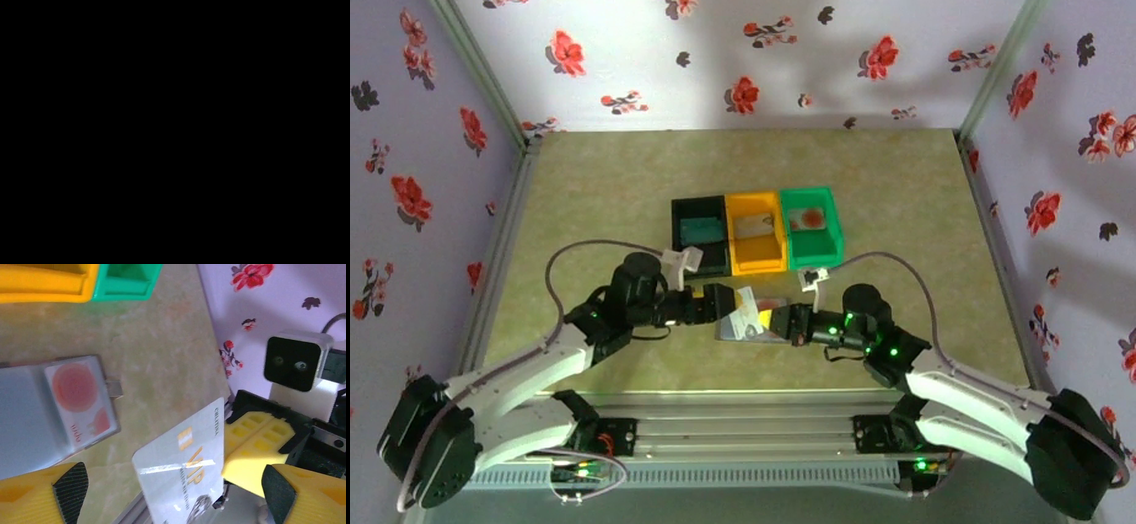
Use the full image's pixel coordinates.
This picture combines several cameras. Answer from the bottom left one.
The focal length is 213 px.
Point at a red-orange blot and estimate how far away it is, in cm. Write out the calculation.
Location: (80, 400)
Edges: (67, 363), (82, 410)
Apparent size = √((82 - 67)² + (410 - 363)²) = 49 px
True size ≈ 5.2 cm
Distance = focal length · true size / apparent size = 213 · 5.2 / 49 = 22.6 cm
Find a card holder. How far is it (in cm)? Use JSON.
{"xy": [24, 421], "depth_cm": 18.3}
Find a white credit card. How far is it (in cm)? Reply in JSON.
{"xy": [184, 467], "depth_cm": 10.5}
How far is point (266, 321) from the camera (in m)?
0.630
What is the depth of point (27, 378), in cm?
18.9
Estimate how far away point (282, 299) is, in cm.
59.4
